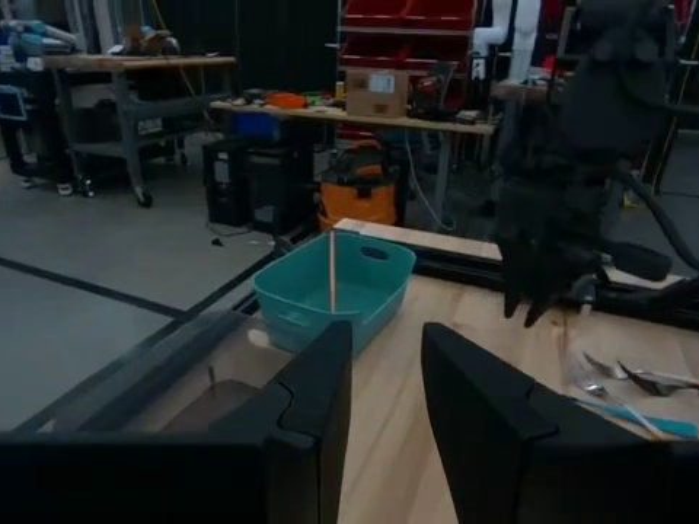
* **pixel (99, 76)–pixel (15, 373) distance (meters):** 2.6
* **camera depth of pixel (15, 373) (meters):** 1.8
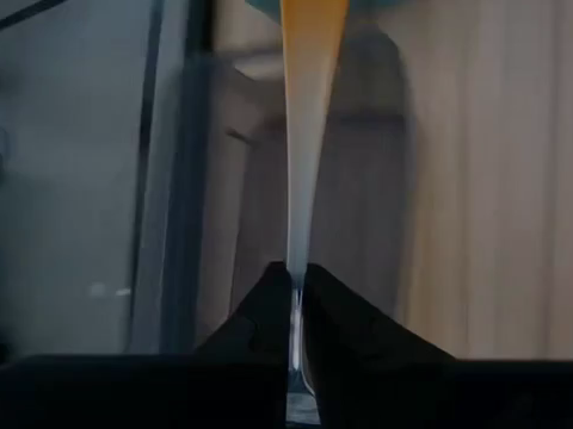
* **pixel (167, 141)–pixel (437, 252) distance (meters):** 0.2
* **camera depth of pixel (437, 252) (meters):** 0.2
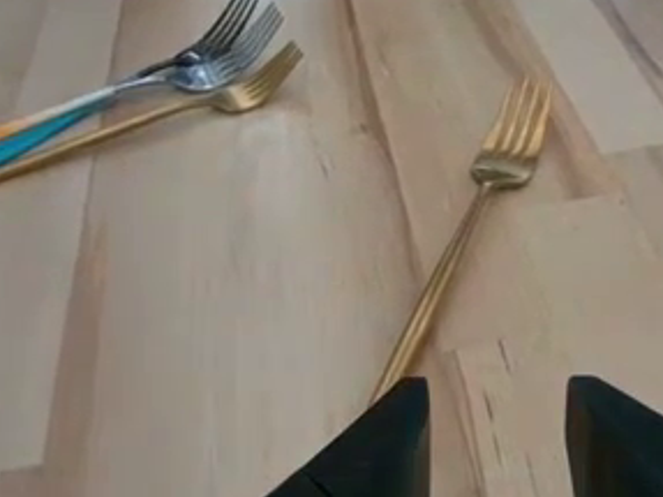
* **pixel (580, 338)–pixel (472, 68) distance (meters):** 0.2
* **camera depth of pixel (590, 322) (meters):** 0.3
